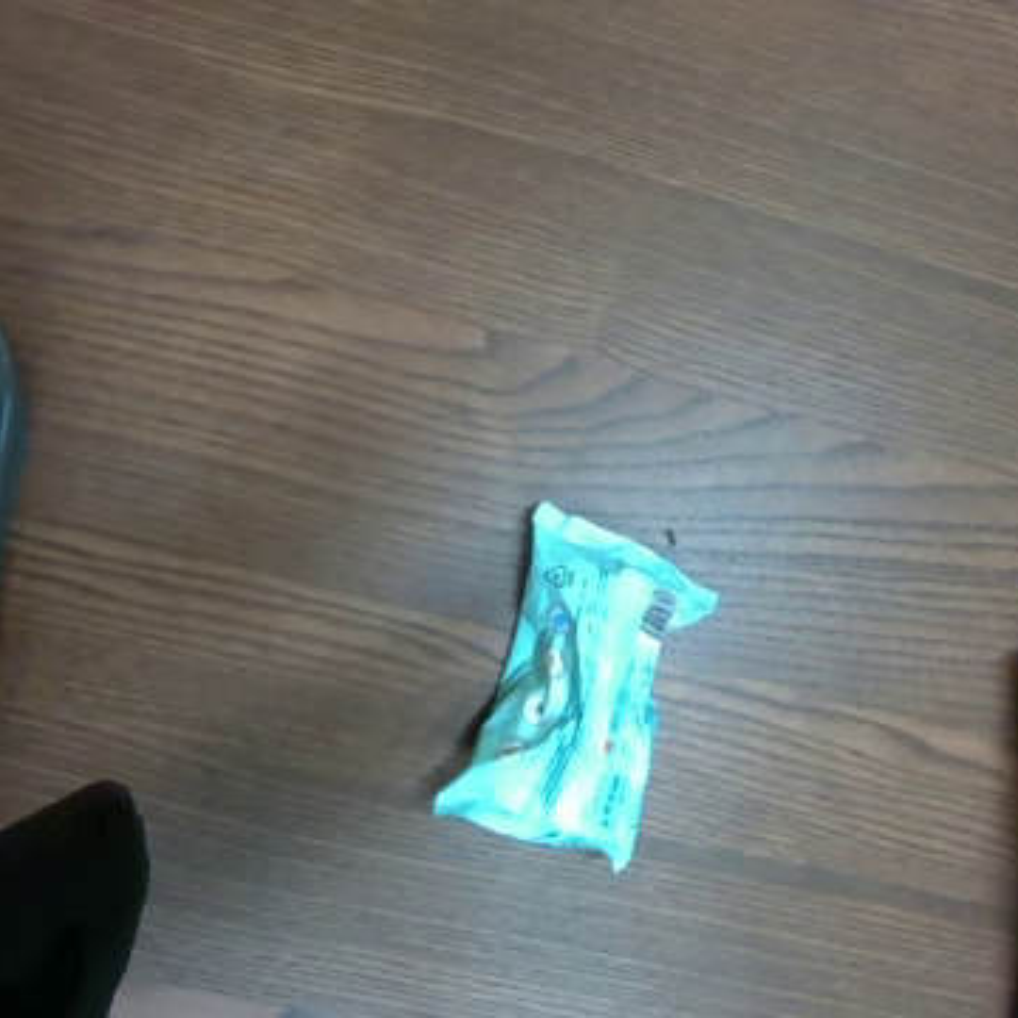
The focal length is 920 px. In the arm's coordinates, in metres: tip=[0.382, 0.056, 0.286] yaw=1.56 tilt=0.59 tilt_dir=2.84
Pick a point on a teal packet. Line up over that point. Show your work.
Teal packet: pixel (547, 790)
Going straight down, the gripper lands at: (476, 667)
Error right in the picture ≈ 0.025 m
Error up in the picture ≈ -0.044 m
Picture right, in the arm's axes = (cos(yaw), sin(yaw)) = (cos(1.56), sin(1.56)) = (0.011, 1.000)
Picture up, in the arm's axes = (-sin(yaw), cos(yaw)) = (-1.000, 0.011)
Move = error right * picture right + error up * picture up = 0.025 * (0.011, 1.000) + (-0.044) * (-1.000, 0.011) = (0.044, 0.025) m
Goal = tip + move = (0.382, 0.056) + (0.044, 0.025) = (0.426, 0.081) m
Distance to move = sqrt(0.044^2 + 0.025^2) = 0.051 m
Lined up before moving (within 0.02 m)? 0.051 >= 0.02, so no
